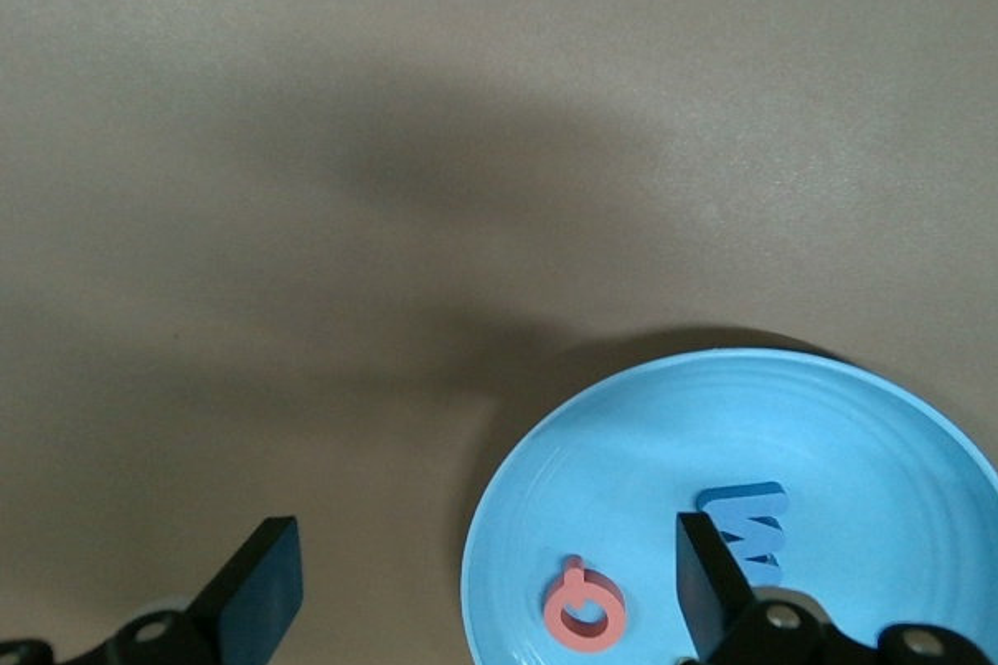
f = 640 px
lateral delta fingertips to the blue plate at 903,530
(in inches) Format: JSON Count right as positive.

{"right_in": 5.8}

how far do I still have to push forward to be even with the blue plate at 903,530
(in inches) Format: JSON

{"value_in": 2.5}

